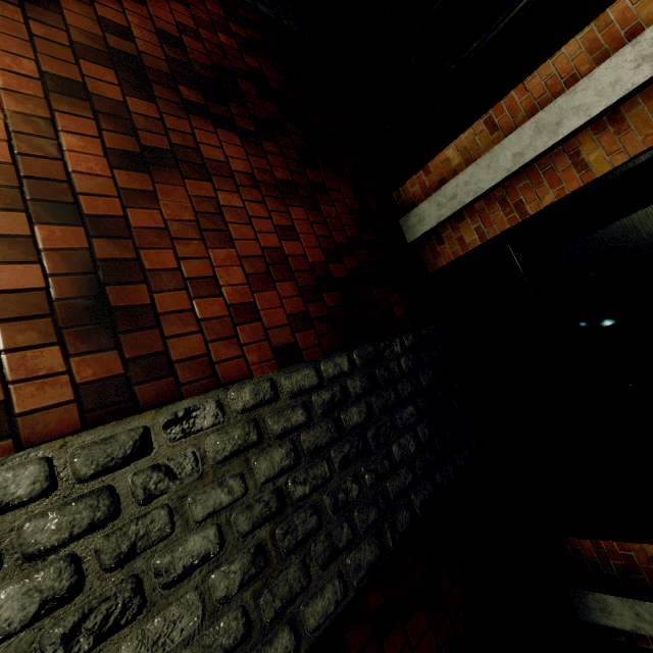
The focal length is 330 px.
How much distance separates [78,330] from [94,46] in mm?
1906

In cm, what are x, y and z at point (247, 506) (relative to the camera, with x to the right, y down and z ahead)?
(-38, 87, 159)

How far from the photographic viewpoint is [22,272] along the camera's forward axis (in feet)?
4.58

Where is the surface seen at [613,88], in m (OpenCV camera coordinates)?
(2.05, -1.70, 2.34)

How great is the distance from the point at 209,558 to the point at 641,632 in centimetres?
376

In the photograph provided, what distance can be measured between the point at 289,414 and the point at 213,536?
681 millimetres

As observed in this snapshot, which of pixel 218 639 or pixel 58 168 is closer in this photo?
pixel 218 639

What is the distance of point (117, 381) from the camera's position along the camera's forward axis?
1.47 meters

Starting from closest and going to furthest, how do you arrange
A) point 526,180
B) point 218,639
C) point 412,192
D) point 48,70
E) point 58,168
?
point 218,639, point 58,168, point 48,70, point 526,180, point 412,192

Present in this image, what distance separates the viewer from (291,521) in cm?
169

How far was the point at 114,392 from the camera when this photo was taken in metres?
1.45

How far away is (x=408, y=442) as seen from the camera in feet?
8.04

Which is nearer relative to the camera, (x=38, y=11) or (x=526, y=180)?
(x=38, y=11)

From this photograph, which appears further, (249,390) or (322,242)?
(322,242)

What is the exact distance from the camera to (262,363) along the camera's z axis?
1.95m

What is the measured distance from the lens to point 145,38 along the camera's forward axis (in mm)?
2334

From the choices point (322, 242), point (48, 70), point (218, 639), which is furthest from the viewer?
point (322, 242)

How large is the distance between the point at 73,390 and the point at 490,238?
3437mm

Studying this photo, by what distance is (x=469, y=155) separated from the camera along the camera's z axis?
3221 mm

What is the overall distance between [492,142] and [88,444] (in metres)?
3.77

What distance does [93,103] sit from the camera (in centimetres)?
190

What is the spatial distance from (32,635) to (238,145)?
283 centimetres

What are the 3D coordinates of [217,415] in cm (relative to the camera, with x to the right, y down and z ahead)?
(-55, 45, 166)
